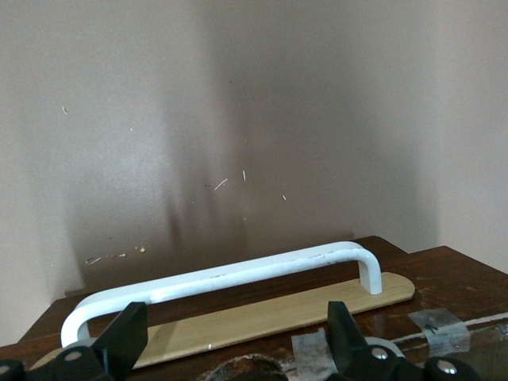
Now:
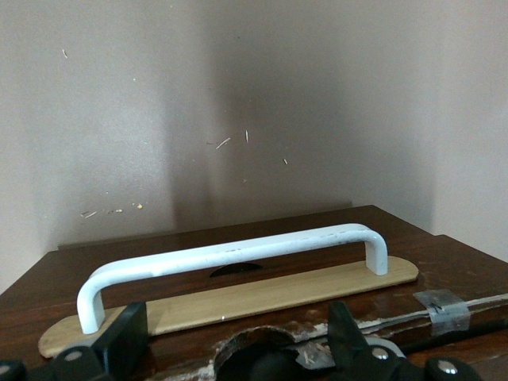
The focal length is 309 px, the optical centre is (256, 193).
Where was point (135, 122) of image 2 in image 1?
[134, 170]
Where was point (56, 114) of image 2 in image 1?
[58, 168]
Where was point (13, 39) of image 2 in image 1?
[17, 101]
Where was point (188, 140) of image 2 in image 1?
[186, 184]
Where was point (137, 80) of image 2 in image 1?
[134, 130]
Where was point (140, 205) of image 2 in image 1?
[142, 249]
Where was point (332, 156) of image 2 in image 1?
[332, 189]
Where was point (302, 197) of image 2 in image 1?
[303, 231]
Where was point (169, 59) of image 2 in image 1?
[164, 108]
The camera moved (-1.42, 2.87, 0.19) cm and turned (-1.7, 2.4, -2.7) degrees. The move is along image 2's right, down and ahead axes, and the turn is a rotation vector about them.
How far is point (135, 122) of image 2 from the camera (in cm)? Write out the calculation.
In image 1: (134, 170)
Lens distortion: small
Corrected for the turn = (134, 170) rotated by (1.7, -2.4, 2.7) degrees = (120, 154)
Shift in y = 154 − 122 = 32 px
Pixels from centre = 154 − 193 = -39 px
Depth = (focal length × move down − pixels from centre × move ahead) ÷ shift = (309 × 2.87 − (-39) × 0.19) ÷ 32 = (886.83 − (-7.41)) ÷ 32 = 894.24 ÷ 32 = 27.9 cm
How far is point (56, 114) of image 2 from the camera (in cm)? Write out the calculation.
In image 1: (58, 168)
Lens distortion: small
Corrected for the turn = (58, 168) rotated by (1.7, -2.4, 2.7) degrees = (40, 148)
Shift in y = 148 − 114 = 34 px
Pixels from centre = 148 − 193 = -45 px
Depth = (focal length × move down − pixels from centre × move ahead) ÷ shift = (309 × 2.87 − (-45) × 0.19) ÷ 34 = (886.83 − (-8.55)) ÷ 34 = 895.38 ÷ 34 = 26.3 cm
